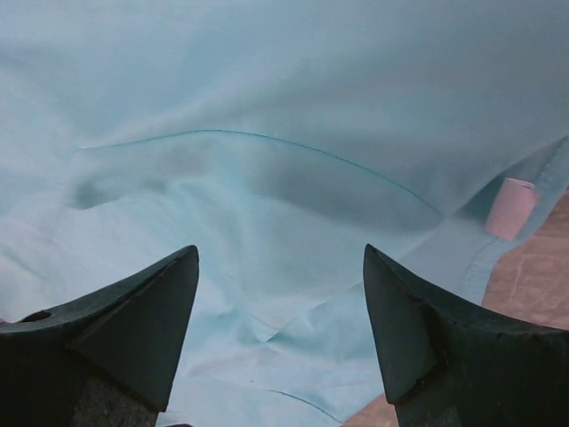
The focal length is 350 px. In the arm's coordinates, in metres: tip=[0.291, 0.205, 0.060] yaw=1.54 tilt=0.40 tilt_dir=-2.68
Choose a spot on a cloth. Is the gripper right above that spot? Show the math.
Cloth: pixel (276, 135)
Spot straight below the gripper: (299, 203)
Gap right in the image ≈ -0.012 m
Gap up in the image ≈ 0.037 m
Image right, in the arm's axes = (cos(yaw), sin(yaw)) = (cos(1.54), sin(1.54)) = (0.031, 1.000)
Image up, in the arm's axes = (-sin(yaw), cos(yaw)) = (-1.000, 0.031)
Move = gap right * image right + gap up * image up = -0.012 * (0.031, 1.000) + 0.037 * (-1.000, 0.031) = (-0.037, -0.011) m
Target = tip + move = (0.291, 0.205) + (-0.037, -0.011) = (0.254, 0.194) m
Length of the move = sqrt((-0.037)^2 + (-0.011)^2) = 0.039 m
Lined up (within 0.02 m)? 0.039 >= 0.02, so no
